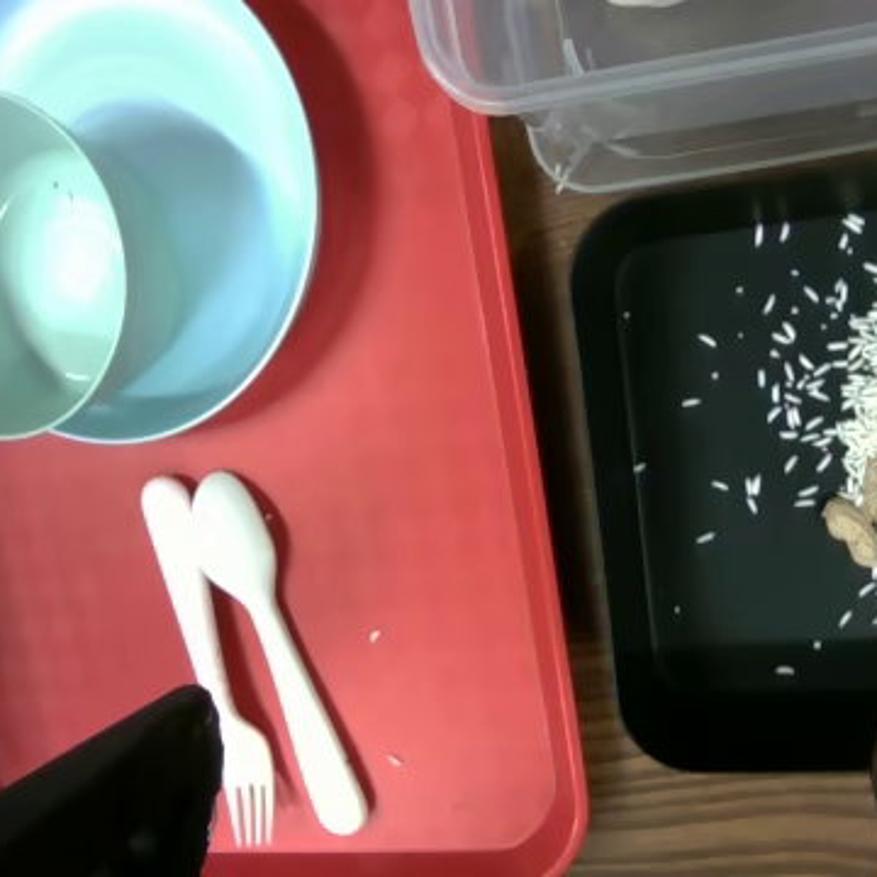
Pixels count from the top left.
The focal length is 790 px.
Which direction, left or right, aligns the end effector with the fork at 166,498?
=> Left
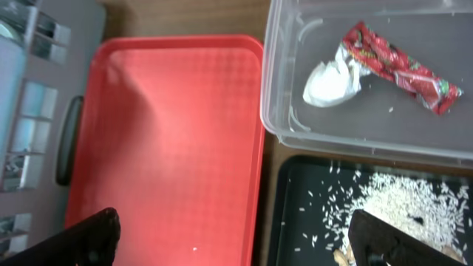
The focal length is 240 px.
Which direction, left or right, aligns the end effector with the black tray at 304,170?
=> Right
